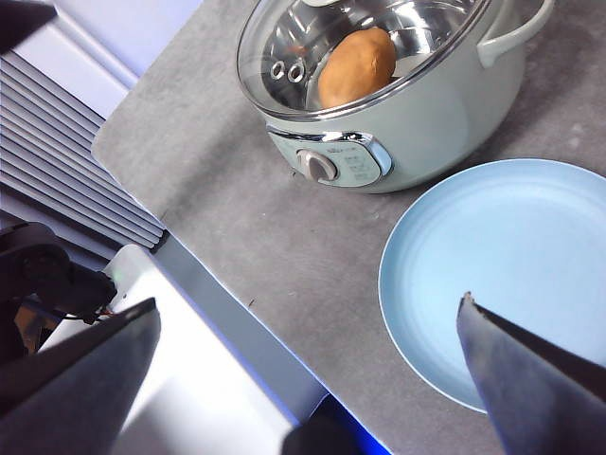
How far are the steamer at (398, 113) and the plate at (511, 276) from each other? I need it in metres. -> I get 0.155m.
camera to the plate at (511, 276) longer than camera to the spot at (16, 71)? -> no
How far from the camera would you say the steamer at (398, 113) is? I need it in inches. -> It's roughly 12.6in from the lens.
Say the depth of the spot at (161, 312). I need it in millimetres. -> 517mm, roughly.
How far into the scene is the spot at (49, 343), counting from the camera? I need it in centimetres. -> The spot at (49, 343) sits about 58.4cm away.
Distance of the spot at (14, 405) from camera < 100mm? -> yes
